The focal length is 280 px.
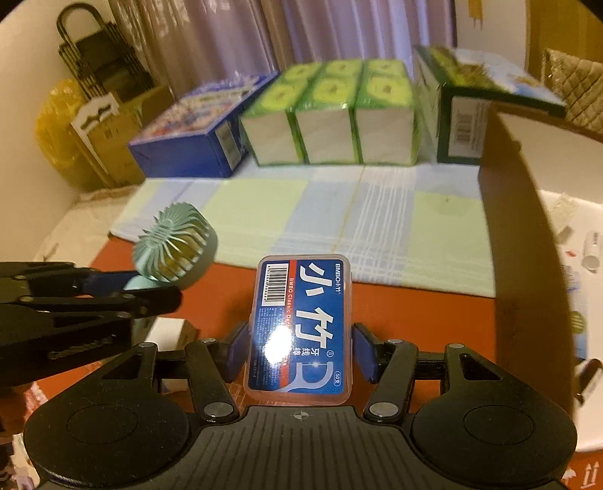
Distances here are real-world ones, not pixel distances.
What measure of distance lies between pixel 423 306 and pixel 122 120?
122.9 centimetres

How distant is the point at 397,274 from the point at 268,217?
0.18 meters

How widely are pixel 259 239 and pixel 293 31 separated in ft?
4.20

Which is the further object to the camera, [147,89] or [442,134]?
[147,89]

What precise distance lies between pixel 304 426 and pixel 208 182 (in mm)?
449

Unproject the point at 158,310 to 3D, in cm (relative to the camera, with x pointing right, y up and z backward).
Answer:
(-8.6, -3.0, -15.4)

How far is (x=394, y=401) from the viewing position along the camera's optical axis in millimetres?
61

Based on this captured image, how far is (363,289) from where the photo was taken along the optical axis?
27.0 centimetres

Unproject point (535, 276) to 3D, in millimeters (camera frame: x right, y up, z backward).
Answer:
(159, -10, -143)

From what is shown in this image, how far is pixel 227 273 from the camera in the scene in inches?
12.62

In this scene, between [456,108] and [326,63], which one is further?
[326,63]

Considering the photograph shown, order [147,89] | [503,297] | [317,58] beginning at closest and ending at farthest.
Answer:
1. [503,297]
2. [317,58]
3. [147,89]

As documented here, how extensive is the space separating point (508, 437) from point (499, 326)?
20.9 centimetres

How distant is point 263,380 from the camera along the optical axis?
116mm

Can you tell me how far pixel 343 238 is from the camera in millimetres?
309

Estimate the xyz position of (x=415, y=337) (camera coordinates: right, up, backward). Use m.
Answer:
(0.100, -0.067, -0.228)

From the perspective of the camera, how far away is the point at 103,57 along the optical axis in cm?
106.8

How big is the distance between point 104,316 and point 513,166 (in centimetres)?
30.6

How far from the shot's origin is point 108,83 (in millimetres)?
1161

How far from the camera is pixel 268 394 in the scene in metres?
0.11

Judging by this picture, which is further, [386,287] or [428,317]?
[386,287]

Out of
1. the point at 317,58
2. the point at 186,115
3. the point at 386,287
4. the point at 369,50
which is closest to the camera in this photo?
the point at 386,287

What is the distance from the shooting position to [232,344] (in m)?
0.10
